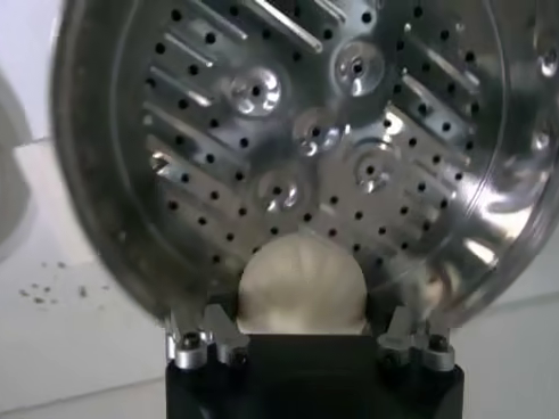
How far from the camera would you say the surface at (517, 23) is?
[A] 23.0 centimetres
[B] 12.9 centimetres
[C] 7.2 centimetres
A
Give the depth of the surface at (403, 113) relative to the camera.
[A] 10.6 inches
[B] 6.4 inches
A
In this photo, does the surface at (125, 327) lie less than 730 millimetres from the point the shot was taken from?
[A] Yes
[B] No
A
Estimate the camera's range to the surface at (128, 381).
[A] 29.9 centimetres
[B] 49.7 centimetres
B
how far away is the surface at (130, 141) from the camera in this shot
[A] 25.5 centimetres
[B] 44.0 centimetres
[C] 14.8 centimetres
A
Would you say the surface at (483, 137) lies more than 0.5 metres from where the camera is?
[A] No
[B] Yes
A
